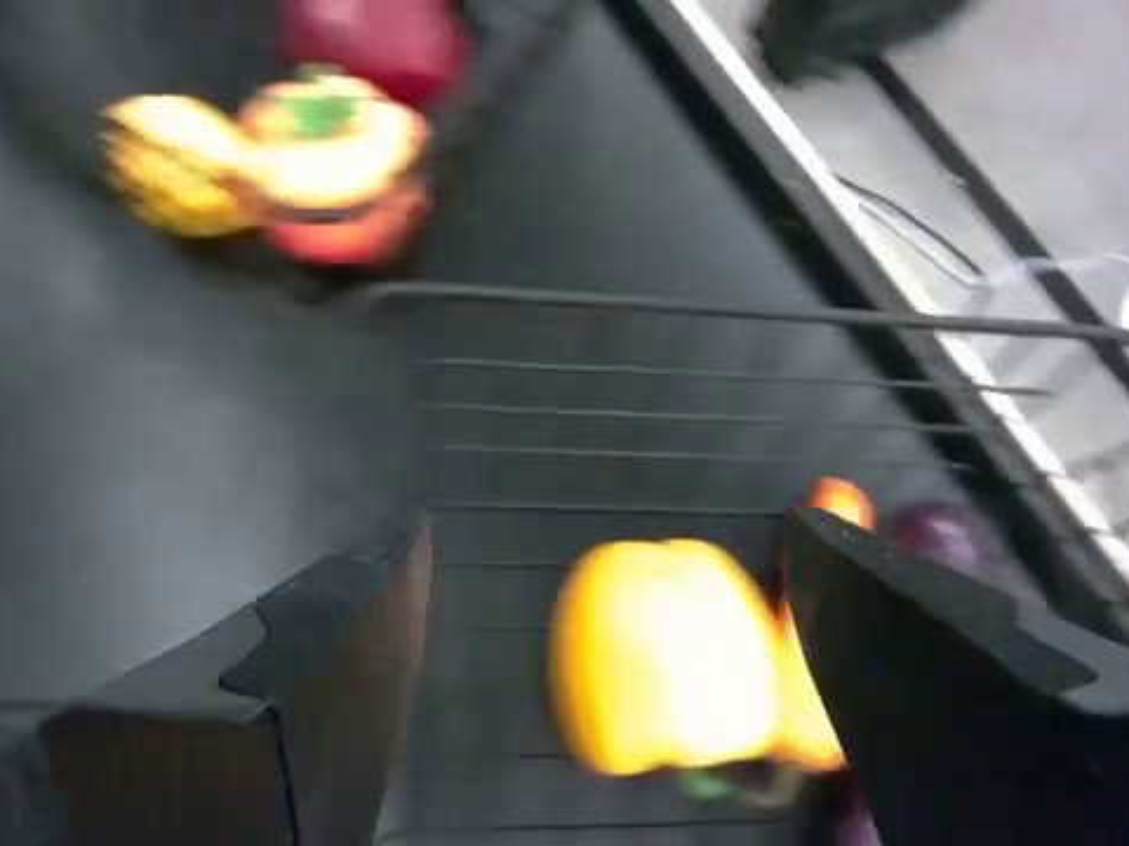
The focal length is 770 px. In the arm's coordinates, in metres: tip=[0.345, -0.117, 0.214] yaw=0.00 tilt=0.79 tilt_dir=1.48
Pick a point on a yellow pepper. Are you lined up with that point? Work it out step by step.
Yellow pepper: at (664, 654)
Spot straight below the gripper: (529, 690)
Gap right in the image: about 0.041 m
Gap up in the image: about 0.007 m
Image right, in the arm's axes = (cos(yaw), sin(yaw)) = (cos(0.00), sin(0.00)) = (1.000, 0.000)
Image up, in the arm's axes = (-sin(yaw), cos(yaw)) = (0.000, 1.000)
Move = gap right * image right + gap up * image up = 0.041 * (1.000, 0.000) + 0.007 * (0.000, 1.000) = (0.041, 0.007) m
New position = tip + move = (0.345, -0.117) + (0.041, 0.007) = (0.386, -0.110) m
Distance to move = sqrt(0.041^2 + 0.007^2) = 0.042 m
Lined up (within 0.02 m)? 0.042 >= 0.02, so no
